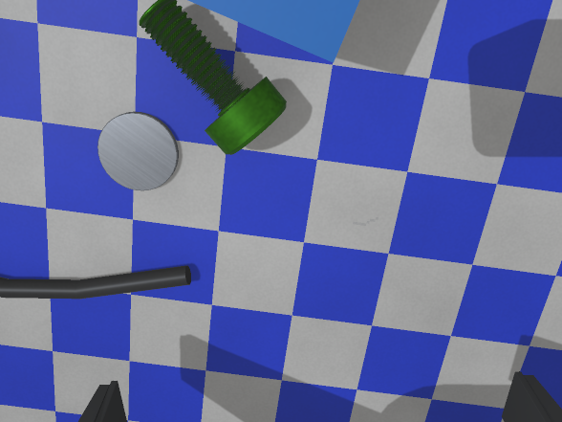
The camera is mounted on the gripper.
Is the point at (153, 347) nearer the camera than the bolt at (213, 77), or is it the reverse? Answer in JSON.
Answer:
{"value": "bolt at (213, 77)"}
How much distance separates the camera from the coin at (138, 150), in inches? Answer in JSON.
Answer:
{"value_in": 4.7}
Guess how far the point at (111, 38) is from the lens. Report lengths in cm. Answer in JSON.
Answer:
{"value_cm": 11.3}
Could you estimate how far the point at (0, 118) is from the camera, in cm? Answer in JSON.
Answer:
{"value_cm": 12.0}
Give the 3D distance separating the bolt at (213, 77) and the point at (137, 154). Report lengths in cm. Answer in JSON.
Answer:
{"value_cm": 3.2}
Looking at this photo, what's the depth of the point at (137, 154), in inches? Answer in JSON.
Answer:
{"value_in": 4.7}
